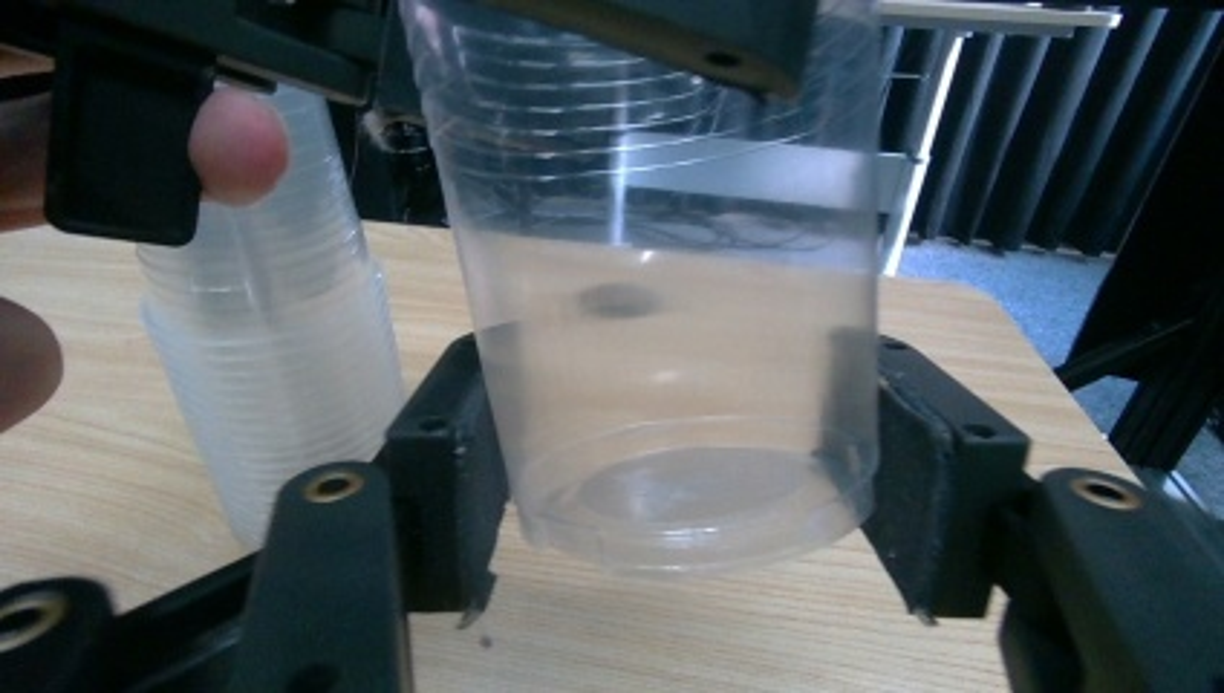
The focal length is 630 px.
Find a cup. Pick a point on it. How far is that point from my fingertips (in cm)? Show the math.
Where the fingertips would meet: pixel (660, 393), depth ≈ 11.2 cm
Cup: pixel (659, 197), depth ≈ 7.0 cm
Forward = object depth − fingertip depth = 7.0 − 11.2 = -4.2 cm
Right of the fingertips ≈ -0.3 cm
Down from the fingertips ≈ -2.5 cm
Straight-line distance = √(forward² + right² + down²) = √((-4.2)² + (-0.3)² + (-2.5)²) = 4.9 cm
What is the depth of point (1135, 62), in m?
1.689
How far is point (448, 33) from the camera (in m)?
0.071
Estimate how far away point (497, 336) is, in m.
0.079
